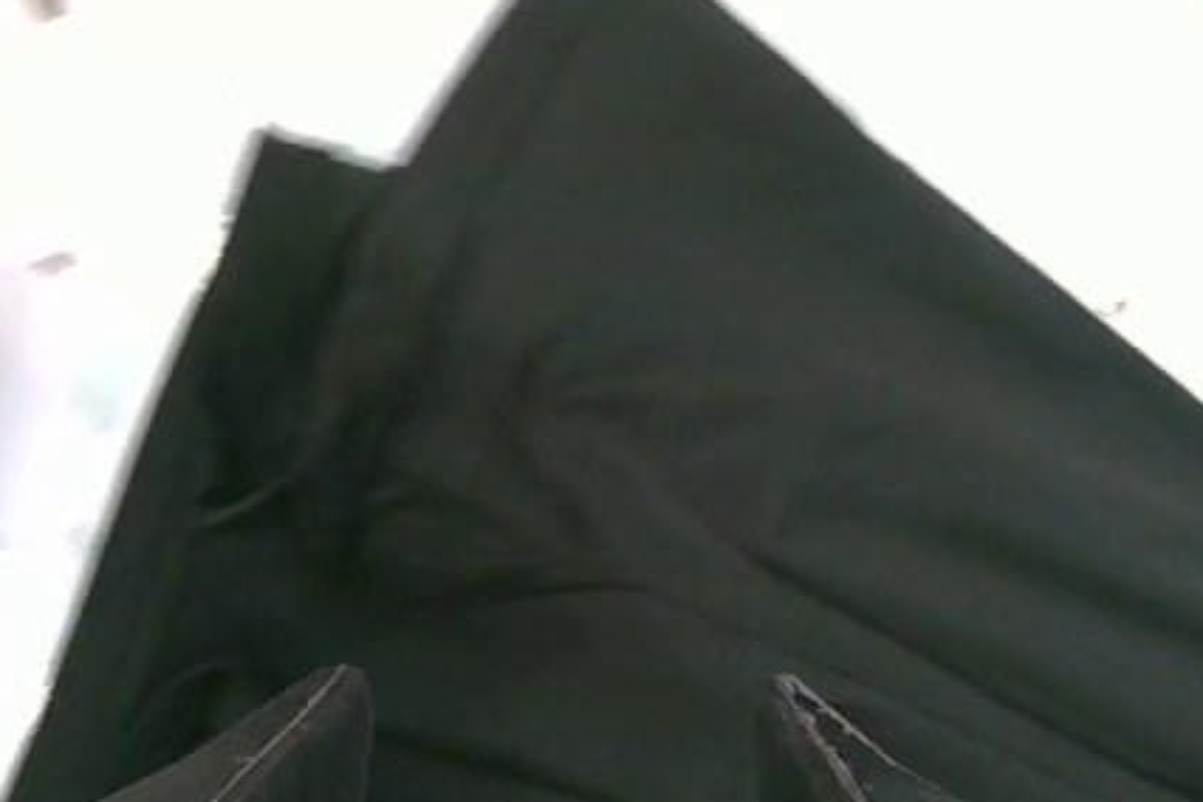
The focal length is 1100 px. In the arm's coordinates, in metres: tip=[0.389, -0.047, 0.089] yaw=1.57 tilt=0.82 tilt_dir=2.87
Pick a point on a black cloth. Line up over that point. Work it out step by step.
Black cloth: at (611, 413)
Where the gripper would land: (473, 618)
Gap right in the image ~ 0.028 m
Gap up in the image ~ 0.040 m
Image right, in the arm's axes = (cos(yaw), sin(yaw)) = (cos(1.57), sin(1.57)) = (0.001, 1.000)
Image up, in the arm's axes = (-sin(yaw), cos(yaw)) = (-1.000, 0.001)
Move = gap right * image right + gap up * image up = 0.028 * (0.001, 1.000) + 0.040 * (-1.000, 0.001) = (-0.040, 0.028) m
Goal = tip + move = (0.389, -0.047) + (-0.040, 0.028) = (0.349, -0.019) m
Length of the move = sqrt((-0.040)**2 + 0.028**2) = 0.049 m
Already lined up (within 0.02 m)? 0.049 >= 0.02, so no
